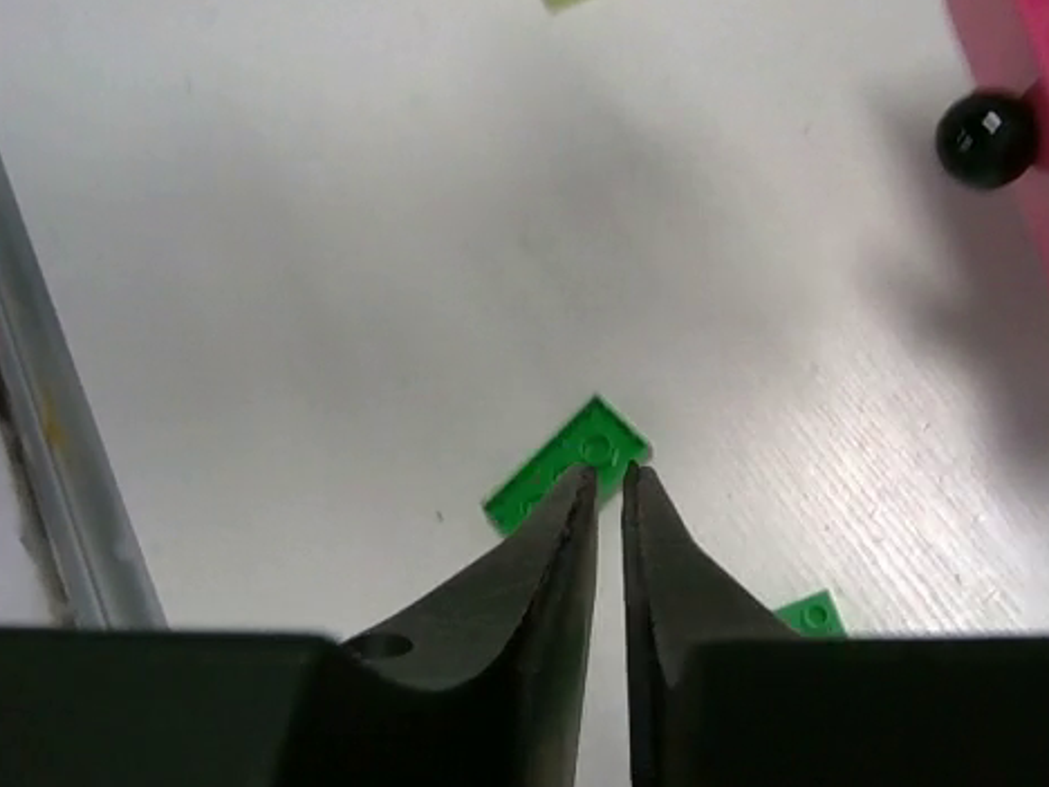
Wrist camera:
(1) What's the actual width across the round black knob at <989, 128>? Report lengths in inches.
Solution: 1.1
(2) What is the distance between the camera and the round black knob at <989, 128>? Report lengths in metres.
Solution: 0.258
